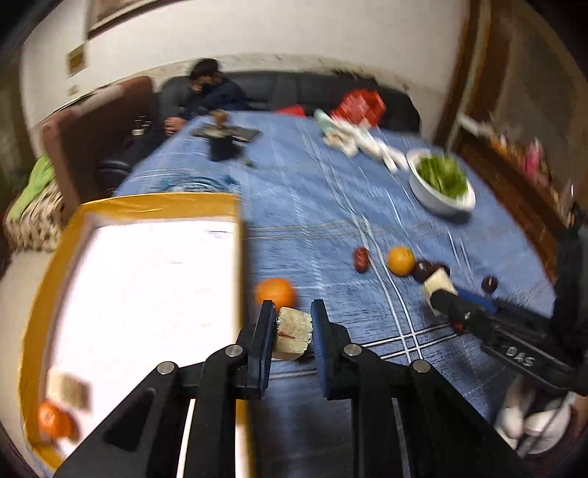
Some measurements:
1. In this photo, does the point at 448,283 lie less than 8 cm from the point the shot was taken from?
no
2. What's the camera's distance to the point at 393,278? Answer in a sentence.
Seen from the camera, the point at 393,278 lies at a depth of 24.1 cm.
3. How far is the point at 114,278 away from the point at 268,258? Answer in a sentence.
As the crow flies, the point at 114,278 to the point at 268,258 is 18.0 cm.
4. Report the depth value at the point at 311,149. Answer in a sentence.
The point at 311,149 has a depth from the camera of 43.8 cm.
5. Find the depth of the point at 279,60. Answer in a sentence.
The z-distance from the camera to the point at 279,60 is 116.4 cm.
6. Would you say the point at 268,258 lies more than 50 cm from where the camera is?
no
